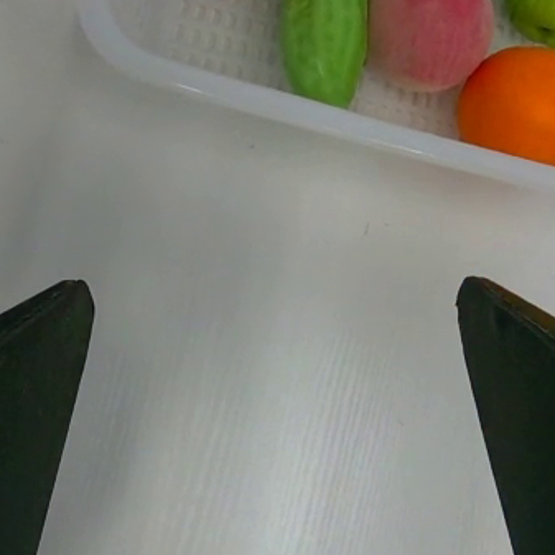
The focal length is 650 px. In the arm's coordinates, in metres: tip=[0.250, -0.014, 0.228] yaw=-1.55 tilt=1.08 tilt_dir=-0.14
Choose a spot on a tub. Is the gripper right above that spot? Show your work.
Tub: pixel (392, 135)
Going straight down, the gripper lands at: (166, 318)
Error right in the picture ≈ 0.087 m
Error up in the picture ≈ 0.078 m
Picture right, in the arm's axes = (cos(yaw), sin(yaw)) = (cos(-1.55), sin(-1.55)) = (0.021, -1.000)
Picture up, in the arm's axes = (-sin(yaw), cos(yaw)) = (1.000, 0.021)
Move = error right * picture right + error up * picture up = 0.087 * (0.021, -1.000) + 0.078 * (1.000, 0.021) = (0.080, -0.085) m
Goal = tip + move = (0.250, -0.014) + (0.080, -0.085) = (0.330, -0.099) m
Distance to move = sqrt(0.080^2 + (-0.085)^2) = 0.117 m
Lined up (within 0.02 m)? 0.117 >= 0.02, so no
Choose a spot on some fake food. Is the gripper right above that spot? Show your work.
Fake food: pixel (433, 18)
Going straight down, the gripper lands at: (166, 318)
Error right in the picture ≈ 0.127 m
Error up in the picture ≈ 0.155 m
Picture right, in the arm's axes = (cos(yaw), sin(yaw)) = (cos(-1.55), sin(-1.55)) = (0.021, -1.000)
Picture up, in the arm's axes = (-sin(yaw), cos(yaw)) = (1.000, 0.021)
Move = error right * picture right + error up * picture up = 0.127 * (0.021, -1.000) + 0.155 * (1.000, 0.021) = (0.158, -0.124) m
Goal = tip + move = (0.250, -0.014) + (0.158, -0.124) = (0.408, -0.138) m
Distance to move = sqrt(0.158^2 + (-0.124)^2) = 0.201 m
Lined up (within 0.02 m)? 0.201 >= 0.02, so no
